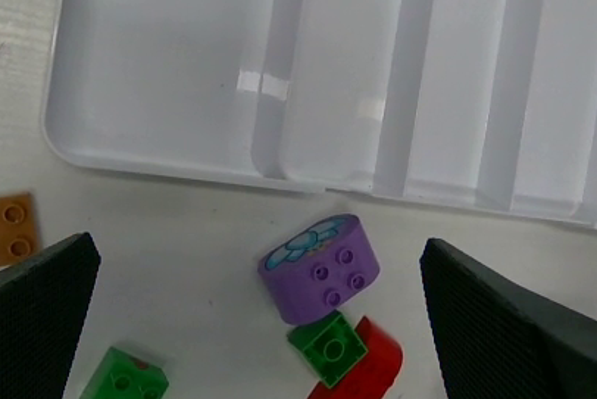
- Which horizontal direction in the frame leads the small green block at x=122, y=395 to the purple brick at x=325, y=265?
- right
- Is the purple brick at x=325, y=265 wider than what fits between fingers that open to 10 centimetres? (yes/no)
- no
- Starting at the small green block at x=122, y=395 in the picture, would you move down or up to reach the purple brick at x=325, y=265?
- up
